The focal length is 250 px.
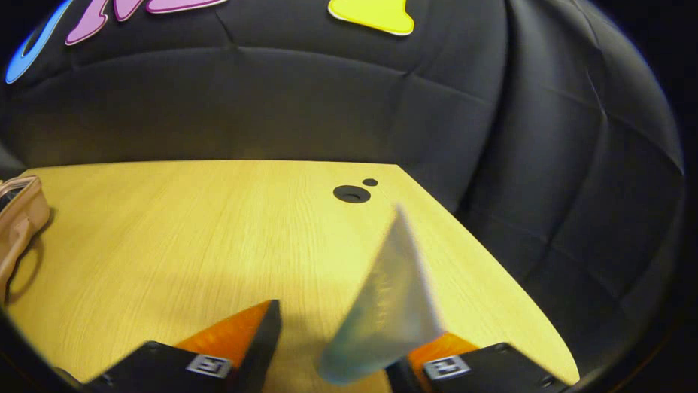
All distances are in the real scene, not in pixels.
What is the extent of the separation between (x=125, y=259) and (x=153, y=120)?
296mm

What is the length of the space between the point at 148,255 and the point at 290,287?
0.157 m

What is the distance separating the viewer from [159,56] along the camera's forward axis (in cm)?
22.8

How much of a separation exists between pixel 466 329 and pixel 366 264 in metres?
0.124

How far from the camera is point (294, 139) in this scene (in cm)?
42.1

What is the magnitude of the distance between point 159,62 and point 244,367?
0.452m

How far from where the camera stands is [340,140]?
44.6 centimetres

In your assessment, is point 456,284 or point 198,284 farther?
point 456,284

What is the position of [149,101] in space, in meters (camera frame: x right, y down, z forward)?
(-0.338, -0.192, 0.275)

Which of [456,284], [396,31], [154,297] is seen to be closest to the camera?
[154,297]

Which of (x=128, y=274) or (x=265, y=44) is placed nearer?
(x=128, y=274)

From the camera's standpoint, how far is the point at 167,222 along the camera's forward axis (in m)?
0.230

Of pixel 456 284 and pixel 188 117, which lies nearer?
pixel 456 284

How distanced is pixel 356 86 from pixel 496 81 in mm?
365

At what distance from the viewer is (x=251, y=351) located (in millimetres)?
87

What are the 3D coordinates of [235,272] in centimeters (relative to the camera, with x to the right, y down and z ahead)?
(-10.2, 7.9, 19.2)

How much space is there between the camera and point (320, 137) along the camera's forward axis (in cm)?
43.1

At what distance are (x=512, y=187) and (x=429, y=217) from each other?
33.0 centimetres

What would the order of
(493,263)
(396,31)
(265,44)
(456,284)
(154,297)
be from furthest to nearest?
(396,31) → (265,44) → (493,263) → (456,284) → (154,297)

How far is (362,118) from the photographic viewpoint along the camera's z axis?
0.425m

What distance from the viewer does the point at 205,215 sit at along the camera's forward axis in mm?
258

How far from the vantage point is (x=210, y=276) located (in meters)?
0.180

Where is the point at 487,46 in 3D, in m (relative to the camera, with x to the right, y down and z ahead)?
(0.332, -0.388, 0.377)
